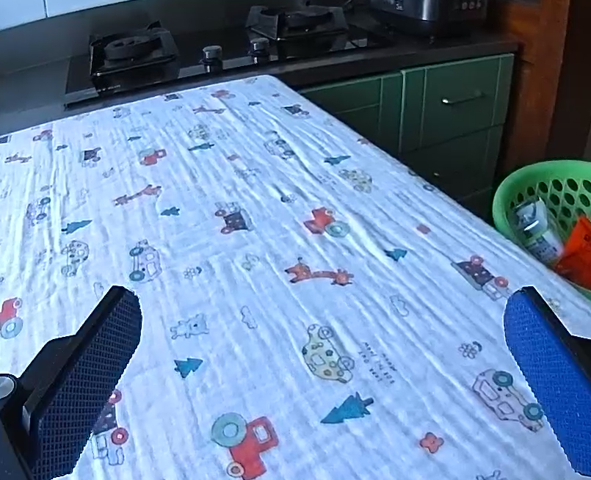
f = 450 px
Which is farther away in this picture, the point at (x=267, y=170) or the point at (x=283, y=372)? Tell me briefly.
=> The point at (x=267, y=170), it's more distant.
Which is at less depth: the point at (x=84, y=194) or the point at (x=100, y=1)? Tell me briefly.
=> The point at (x=84, y=194) is closer to the camera.
Give me the range from the camera to the point at (x=89, y=245). [cm] Tell me briefly.
=> The depth is 38.3 cm.
What distance separates the point at (x=283, y=372) from the point at (x=67, y=146)? [cm] Tell me briefly.
=> Somewhere around 45.5 cm.
